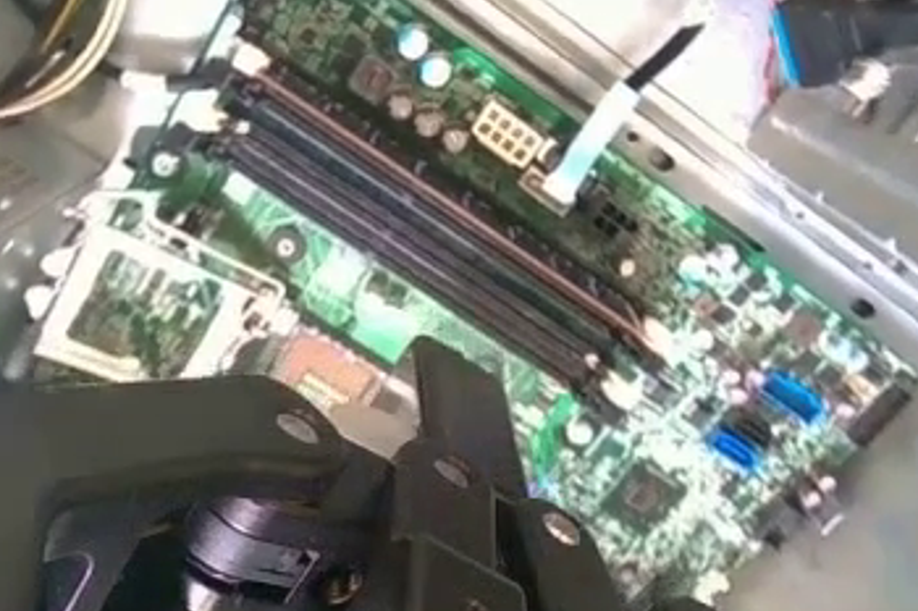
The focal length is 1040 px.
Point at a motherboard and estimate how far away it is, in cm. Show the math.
Position in the image: (350, 171)
Endpoints: (172, 116), (834, 490)
Size in pixels = sqrt((834 - 172)^2 + (490 - 116)^2) = 760 px
Real size ≈ 23.8 cm
Depth = focal length * real size / size in pixels = 1040 * 23.8 / 760 = 32.6 cm
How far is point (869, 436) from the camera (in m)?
0.340
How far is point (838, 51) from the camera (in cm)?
25.2
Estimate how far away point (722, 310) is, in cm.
32.6
